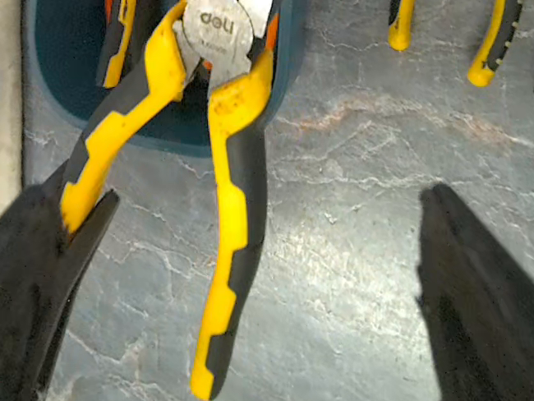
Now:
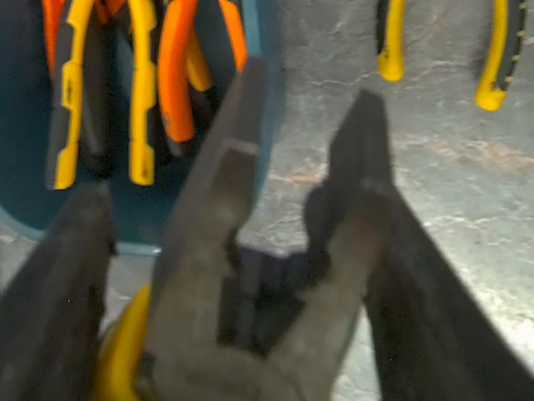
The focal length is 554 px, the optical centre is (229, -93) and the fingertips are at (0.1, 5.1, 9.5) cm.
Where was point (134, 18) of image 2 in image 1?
out of view
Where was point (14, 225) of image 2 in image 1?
[54, 122]
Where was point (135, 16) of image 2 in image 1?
out of view
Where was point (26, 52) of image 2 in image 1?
out of view
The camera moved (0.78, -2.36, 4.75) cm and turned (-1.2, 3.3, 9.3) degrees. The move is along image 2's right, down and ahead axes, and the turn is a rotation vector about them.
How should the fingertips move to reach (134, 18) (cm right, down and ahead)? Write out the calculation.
Same point in image 1: out of view, so can't triangulate
Estimated depth ≈ 28.2 cm
Right of the camera ≈ -4.8 cm
Down from the camera ≈ 5.3 cm
From the fingertips = (right, down, depth) − fingertips = (-4.8, 5.3, 28.2) − (0.1, 5.1, 9.5) = (-4.9, 0.2, 18.7) cm
Between the fingers? no
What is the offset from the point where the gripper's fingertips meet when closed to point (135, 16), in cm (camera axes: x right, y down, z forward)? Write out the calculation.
Same point in image 1: out of view, so can't triangulate
Estimated depth ≈ 27.9 cm
Right of the camera ≈ -4.7 cm
Down from the camera ≈ 5.1 cm
From the fingertips = (right, down, depth) − fingertips = (-4.7, 5.1, 27.9) − (0.1, 5.1, 9.5) = (-4.8, 0.0, 18.4) cm
Between the fingers? no
